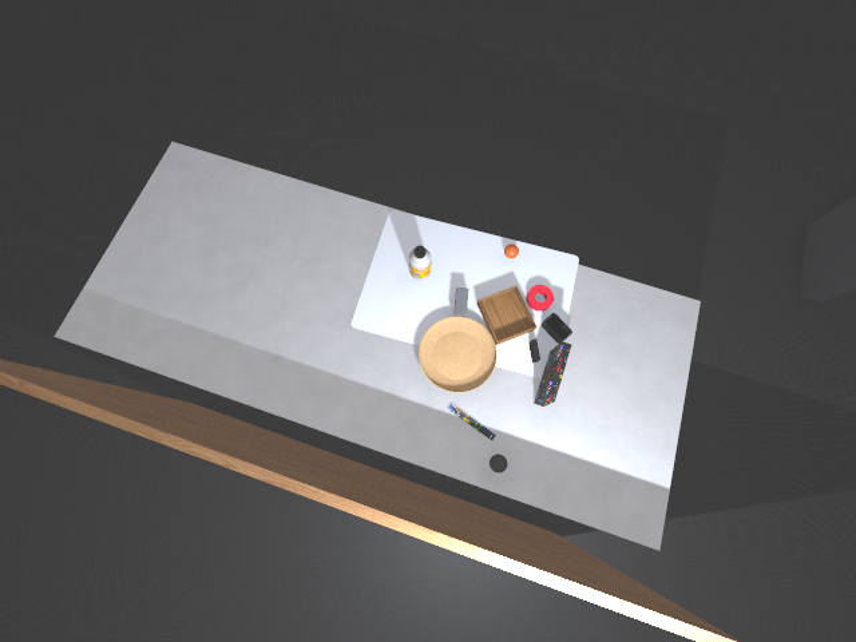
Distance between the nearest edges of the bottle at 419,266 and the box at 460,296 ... 8.5 cm
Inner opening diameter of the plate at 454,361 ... 19.5 cm
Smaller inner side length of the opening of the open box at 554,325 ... 3.4 cm
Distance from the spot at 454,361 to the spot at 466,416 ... 14.1 cm
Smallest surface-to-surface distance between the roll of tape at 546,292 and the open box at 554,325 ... 2.1 cm
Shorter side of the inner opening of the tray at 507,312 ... 10.7 cm
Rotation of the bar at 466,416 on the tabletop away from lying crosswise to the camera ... 36°
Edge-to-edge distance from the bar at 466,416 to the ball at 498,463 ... 3.4 cm
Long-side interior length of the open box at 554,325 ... 6.6 cm
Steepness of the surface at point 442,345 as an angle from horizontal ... 1°
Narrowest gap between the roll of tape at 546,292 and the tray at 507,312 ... 1.6 cm
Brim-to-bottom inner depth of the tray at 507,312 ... 2.7 cm
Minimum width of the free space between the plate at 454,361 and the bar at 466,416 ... 3.0 cm
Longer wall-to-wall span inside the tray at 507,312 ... 11.9 cm
